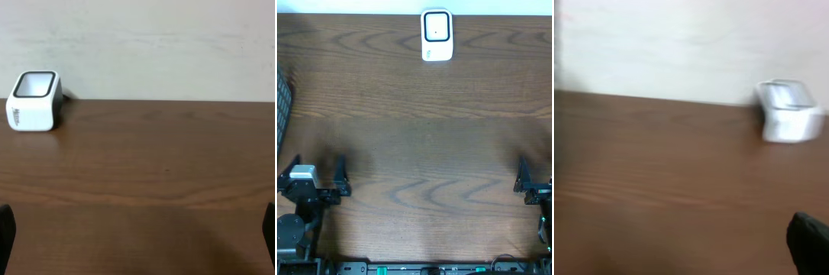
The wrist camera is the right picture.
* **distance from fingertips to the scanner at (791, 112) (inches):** 17.4
